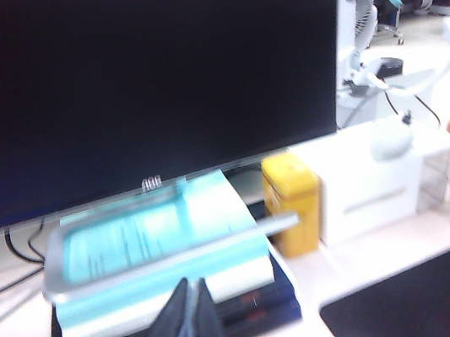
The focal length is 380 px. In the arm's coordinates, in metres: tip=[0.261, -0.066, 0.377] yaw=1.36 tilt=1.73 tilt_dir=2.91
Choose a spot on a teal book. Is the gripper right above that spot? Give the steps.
Teal book: at (156, 245)
Where the gripper would land: below the picture
Error right in the picture ≈ -0.124 m
Error up in the picture ≈ 0.330 m
Picture right, in the arm's axes = (cos(yaw), sin(yaw)) = (cos(1.36), sin(1.36)) = (0.209, 0.978)
Picture up, in the arm's axes = (-sin(yaw), cos(yaw)) = (-0.978, 0.209)
Move = error right × picture right + error up × picture up = -0.124 × (0.209, 0.978) + 0.330 × (-0.978, 0.209) = (-0.349, -0.052) m
Goal = tip + move = (0.261, -0.066) + (-0.349, -0.052) = (-0.088, -0.118) m
Length of the move = √((-0.349)² + (-0.052)²) = 0.353 m
Lined up (within 0.02 m)? 0.353 ≥ 0.02, so no
